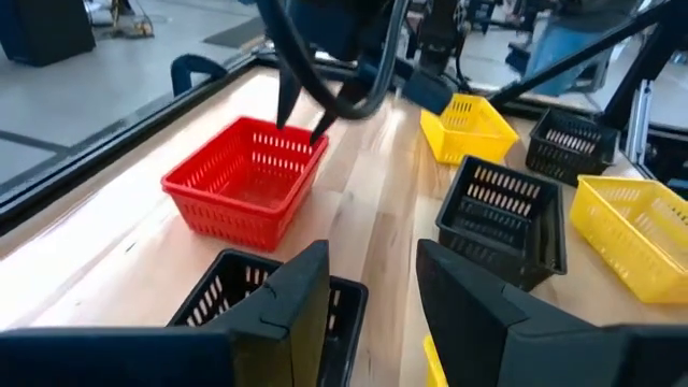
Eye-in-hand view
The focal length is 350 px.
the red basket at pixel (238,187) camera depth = 39.5 cm
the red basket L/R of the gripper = left
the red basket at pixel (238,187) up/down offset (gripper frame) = 7.0 cm down
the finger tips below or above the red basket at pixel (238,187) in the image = below
